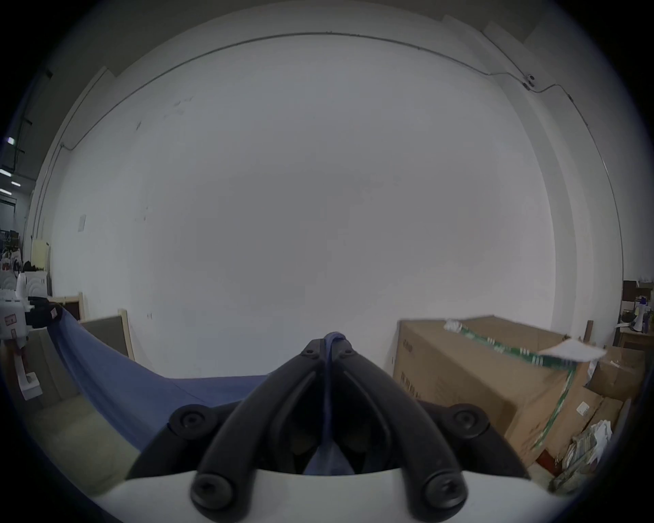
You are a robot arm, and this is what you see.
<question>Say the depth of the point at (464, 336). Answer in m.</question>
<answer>Close to 0.490 m.</answer>
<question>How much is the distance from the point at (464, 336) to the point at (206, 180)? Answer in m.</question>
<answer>1.239 m</answer>
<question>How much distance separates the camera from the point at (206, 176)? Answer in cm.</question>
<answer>About 76.8 cm from the camera.</answer>
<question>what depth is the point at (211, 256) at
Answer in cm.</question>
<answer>Maybe 74.8 cm.</answer>
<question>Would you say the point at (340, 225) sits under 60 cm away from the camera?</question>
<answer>No</answer>
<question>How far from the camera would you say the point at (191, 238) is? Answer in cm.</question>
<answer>The point at (191, 238) sits about 75.3 cm away.</answer>
